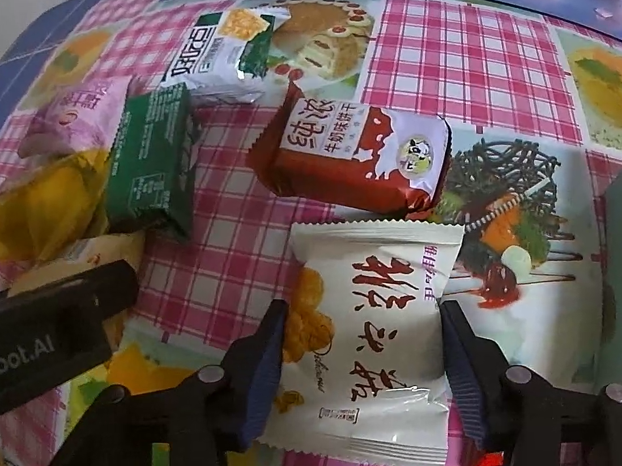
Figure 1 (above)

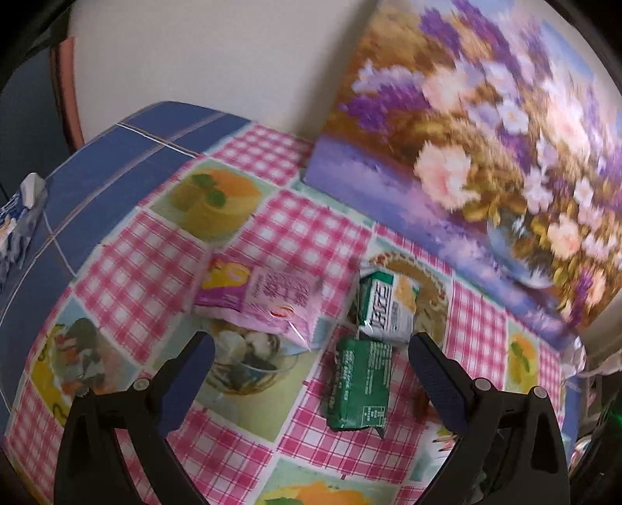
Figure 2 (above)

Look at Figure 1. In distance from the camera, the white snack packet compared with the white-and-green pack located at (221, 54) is closer.
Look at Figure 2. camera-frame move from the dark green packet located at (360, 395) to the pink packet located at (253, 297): 0.08 meters to the left, 0.07 meters up and 0.01 meters forward
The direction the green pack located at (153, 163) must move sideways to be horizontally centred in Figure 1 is right.
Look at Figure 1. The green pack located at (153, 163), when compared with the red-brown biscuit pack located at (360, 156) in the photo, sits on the left.
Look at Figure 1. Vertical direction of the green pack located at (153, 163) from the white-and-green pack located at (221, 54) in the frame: down
